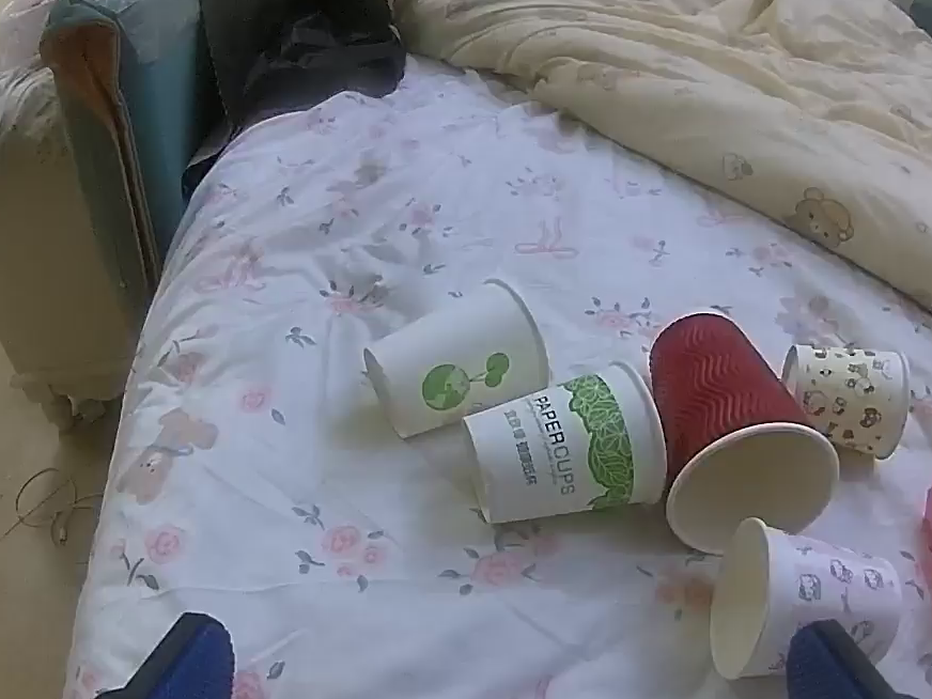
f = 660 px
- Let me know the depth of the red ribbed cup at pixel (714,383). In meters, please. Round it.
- It's roughly 0.31 m from the lens.
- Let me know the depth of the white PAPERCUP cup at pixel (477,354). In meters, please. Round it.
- It's roughly 0.33 m from the lens.
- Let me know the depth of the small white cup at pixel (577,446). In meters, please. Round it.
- It's roughly 0.29 m from the lens.
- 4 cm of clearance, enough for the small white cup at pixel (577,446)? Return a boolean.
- false
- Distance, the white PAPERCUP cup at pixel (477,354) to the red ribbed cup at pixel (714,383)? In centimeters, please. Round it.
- Straight line: 12 cm.
